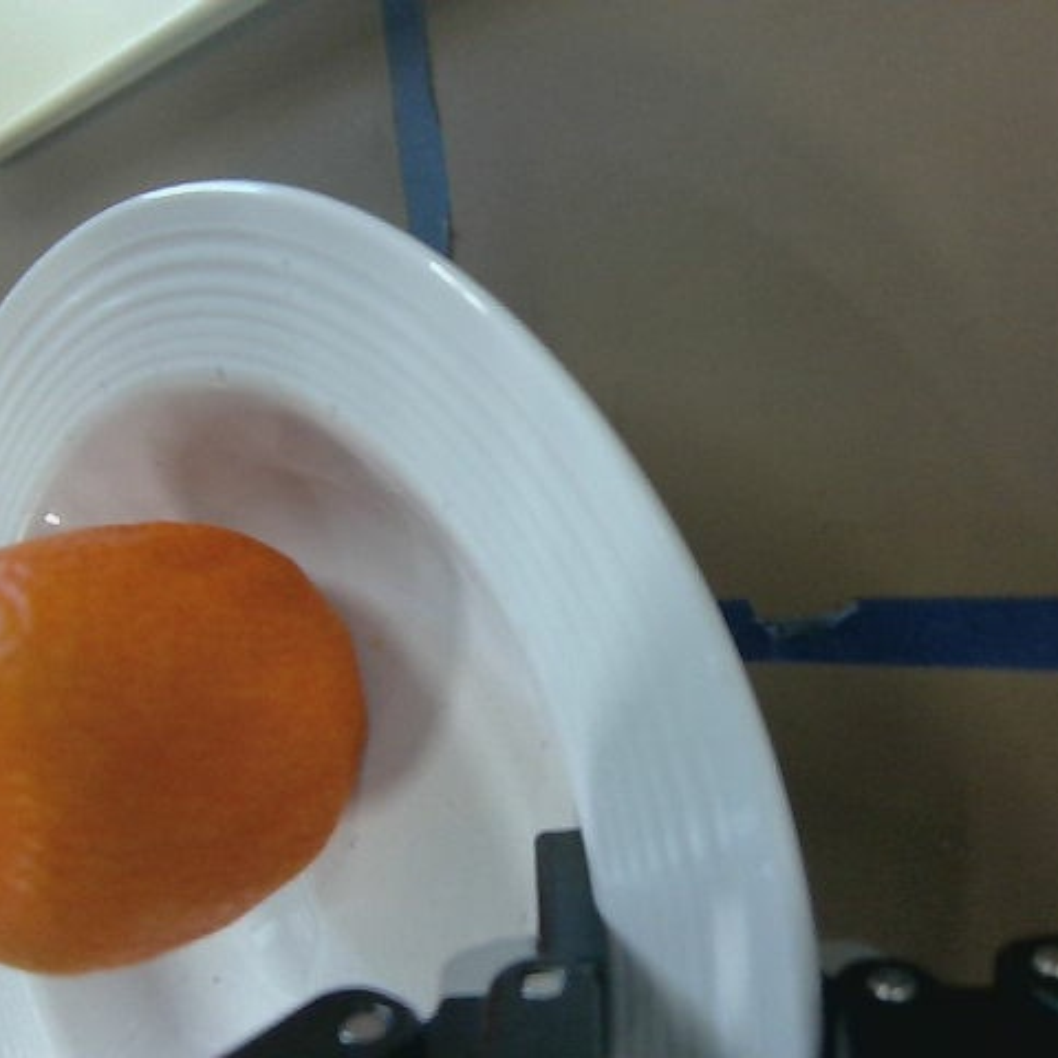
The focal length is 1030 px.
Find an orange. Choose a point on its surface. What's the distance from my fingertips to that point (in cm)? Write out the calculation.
Where the fingertips would meet: at (606, 898), depth: about 16.0 cm
Orange: at (113, 715), depth: about 14.5 cm
Forward = object depth - fingertip depth = 14.5 - 16.0 = -1.5 cm
Right of the fingertips: about -7.1 cm
Down from the fingertips: about -3.1 cm
Total distance = sqrt(forward^2 + right^2 + down^2) = sqrt((-1.5)^2 + (-7.1)^2 + (-3.1)^2) = 7.9 cm
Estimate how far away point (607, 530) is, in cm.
11.8
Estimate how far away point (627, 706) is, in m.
0.118
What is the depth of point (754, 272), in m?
0.153
